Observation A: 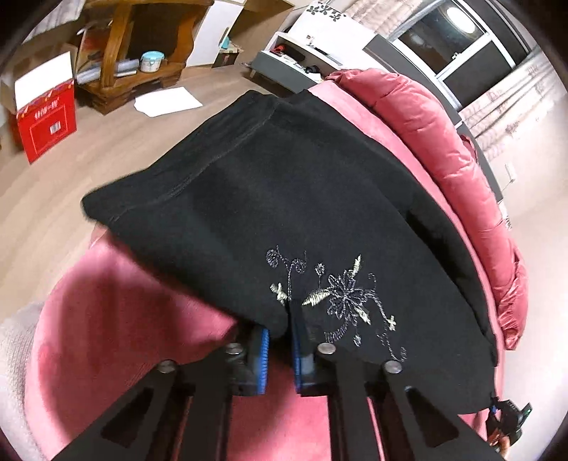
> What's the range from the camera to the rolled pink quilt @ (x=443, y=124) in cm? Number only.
43.5
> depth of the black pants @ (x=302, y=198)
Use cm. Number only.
16.4
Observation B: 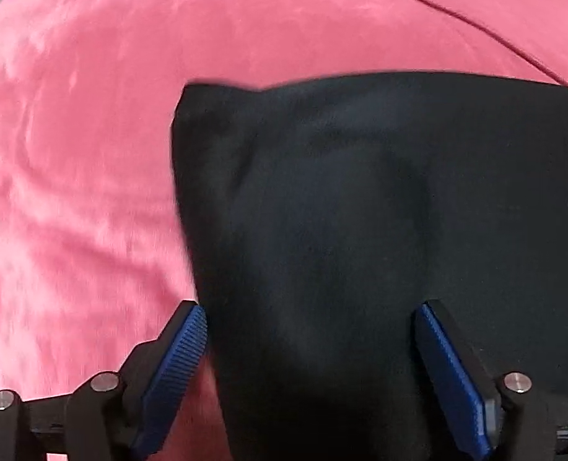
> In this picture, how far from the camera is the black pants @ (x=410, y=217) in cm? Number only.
13.8
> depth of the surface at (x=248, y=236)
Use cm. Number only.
14.3
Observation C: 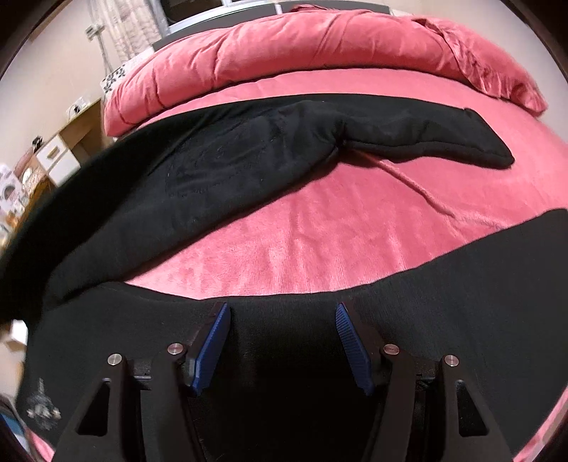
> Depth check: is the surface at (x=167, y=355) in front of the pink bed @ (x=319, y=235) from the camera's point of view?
Yes
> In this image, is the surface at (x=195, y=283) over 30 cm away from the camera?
No
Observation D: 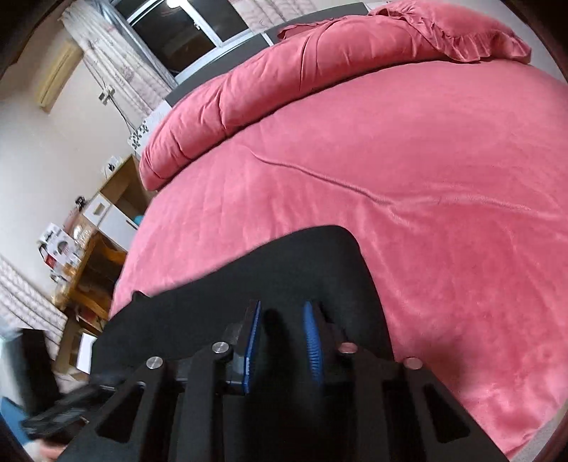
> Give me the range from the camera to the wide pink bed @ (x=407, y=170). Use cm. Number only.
18.1
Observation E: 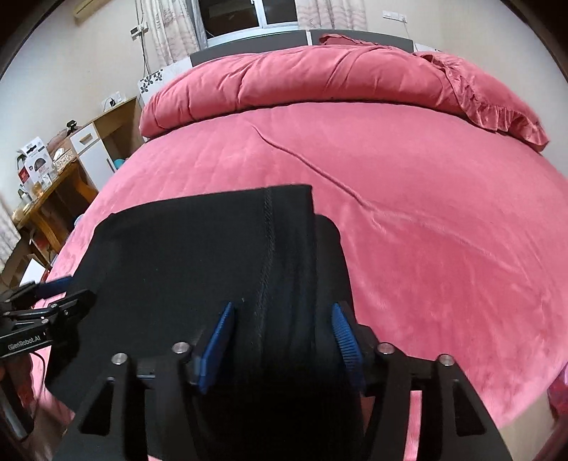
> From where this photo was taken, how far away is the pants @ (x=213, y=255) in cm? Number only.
15.1
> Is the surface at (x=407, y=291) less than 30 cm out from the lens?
Yes
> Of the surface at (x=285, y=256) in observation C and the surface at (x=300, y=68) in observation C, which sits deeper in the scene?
surface at (x=300, y=68) in observation C
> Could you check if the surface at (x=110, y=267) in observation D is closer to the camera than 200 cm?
Yes
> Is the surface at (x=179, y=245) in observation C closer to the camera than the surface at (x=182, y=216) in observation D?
Yes
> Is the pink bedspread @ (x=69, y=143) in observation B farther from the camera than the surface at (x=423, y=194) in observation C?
Yes
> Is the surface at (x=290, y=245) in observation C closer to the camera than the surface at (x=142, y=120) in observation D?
Yes
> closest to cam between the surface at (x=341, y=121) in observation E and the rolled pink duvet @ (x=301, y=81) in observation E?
surface at (x=341, y=121) in observation E
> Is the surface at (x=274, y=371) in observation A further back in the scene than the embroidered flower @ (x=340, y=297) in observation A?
No
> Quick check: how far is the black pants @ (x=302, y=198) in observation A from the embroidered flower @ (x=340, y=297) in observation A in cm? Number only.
7.9
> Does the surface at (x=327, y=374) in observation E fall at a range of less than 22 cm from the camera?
Yes
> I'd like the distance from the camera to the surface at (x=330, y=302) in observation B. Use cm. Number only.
12.5
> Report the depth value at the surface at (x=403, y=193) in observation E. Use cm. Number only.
22.0
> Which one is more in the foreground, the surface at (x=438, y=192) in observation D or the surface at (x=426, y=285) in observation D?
surface at (x=426, y=285) in observation D
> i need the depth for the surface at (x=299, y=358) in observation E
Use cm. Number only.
10.1
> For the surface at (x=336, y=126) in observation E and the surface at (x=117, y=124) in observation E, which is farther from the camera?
surface at (x=117, y=124) in observation E
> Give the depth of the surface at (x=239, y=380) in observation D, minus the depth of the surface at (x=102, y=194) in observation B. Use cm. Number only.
-12.9
